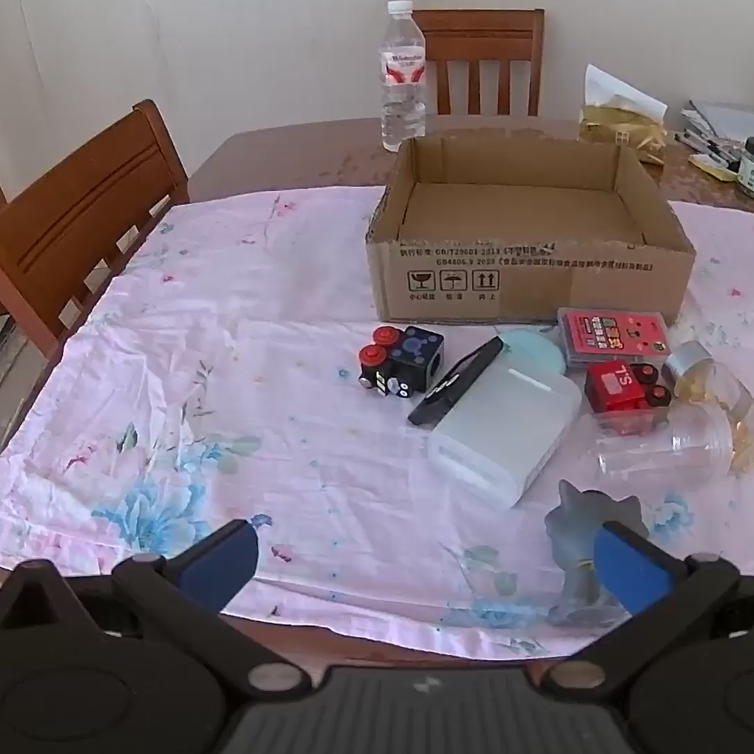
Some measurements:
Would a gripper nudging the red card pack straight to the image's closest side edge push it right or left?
Right.
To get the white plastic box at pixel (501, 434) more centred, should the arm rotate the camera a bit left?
No.
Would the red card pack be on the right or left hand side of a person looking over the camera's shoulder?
Right.
